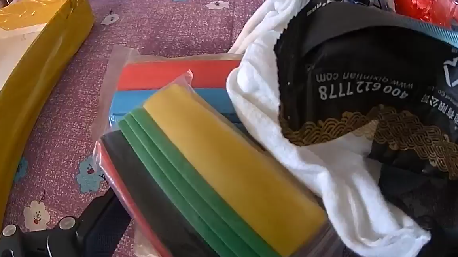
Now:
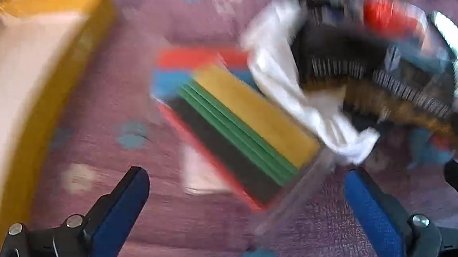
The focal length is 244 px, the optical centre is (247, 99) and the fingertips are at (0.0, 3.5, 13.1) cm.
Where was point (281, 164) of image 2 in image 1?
[257, 252]
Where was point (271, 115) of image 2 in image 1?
[250, 166]
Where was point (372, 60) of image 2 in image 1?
[422, 71]
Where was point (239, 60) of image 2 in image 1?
[221, 73]
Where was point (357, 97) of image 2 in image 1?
[394, 135]
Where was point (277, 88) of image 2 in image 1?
[262, 121]
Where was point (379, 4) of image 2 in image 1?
out of view
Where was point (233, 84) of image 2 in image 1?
[196, 114]
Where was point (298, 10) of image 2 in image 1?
[303, 0]
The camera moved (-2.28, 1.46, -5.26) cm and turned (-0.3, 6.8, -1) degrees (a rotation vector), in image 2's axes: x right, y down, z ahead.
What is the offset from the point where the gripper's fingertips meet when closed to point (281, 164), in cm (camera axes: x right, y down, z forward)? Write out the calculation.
Same point in image 1: (257, 252)
Lens distortion: too large to triangulate
Depth ≈ 12.0 cm
Right of the camera = (x - centre x) * depth / focal length = (281 - 247) * 12.0 / 244 = 1.7 cm
Down from the camera = (y - centre y) * depth / focal length = (164 - 99) * 12.0 / 244 = 3.2 cm
Offset = (right, down, depth) - fingertips = (1.7, 3.2, 12.0) - (0.0, 3.5, 13.1) = (1.7, -0.3, -1.1) cm
Would closing now pinch that exact spot? yes
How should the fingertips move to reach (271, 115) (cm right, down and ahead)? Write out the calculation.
Same point in image 1: (250, 166)
Lens distortion: small
Without the rotation = (250, 166) rotated by (0.3, -6.8, 1) degrees = (220, 165)
Shift in x = 220 - 271 = -51 px
Pixels from centre = 220 - 247 = -27 px
Depth = (focal length * move right - pixels from centre * move ahead) / shift = (244 * (-2.28) - (-27) * (-5.26)) / (-51) = (-556.32 - 142.02) / (-51) = -698.34 / (-51) = 13.7 cm
Right of the camera = (x - centre x) * depth / focal length = (271 - 247) * 13.7 / 244 = 1.3 cm
Down from the camera = (y - centre y) * depth / focal length = (115 - 99) * 13.7 / 244 = 0.9 cm
Offset = (right, down, depth) - fingertips = (1.3, 0.9, 13.7) - (0.0, 3.5, 13.1) = (1.3, -2.6, 0.6) cm
Would closing now pinch that exact spot? no
